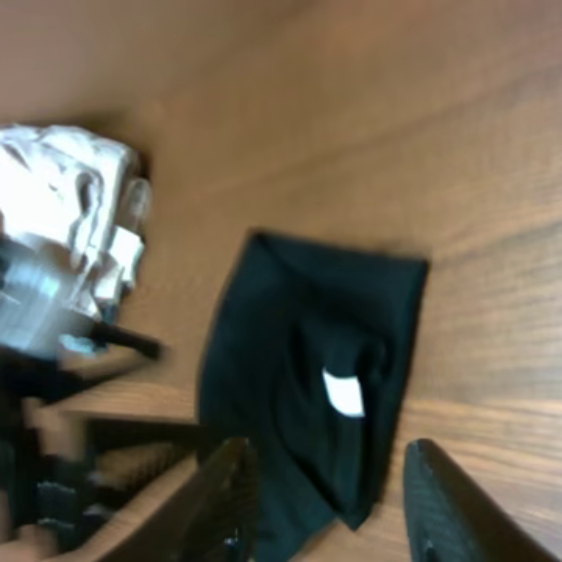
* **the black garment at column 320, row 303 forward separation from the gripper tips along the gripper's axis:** 30 cm
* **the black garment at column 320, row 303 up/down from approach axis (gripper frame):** down 12 cm
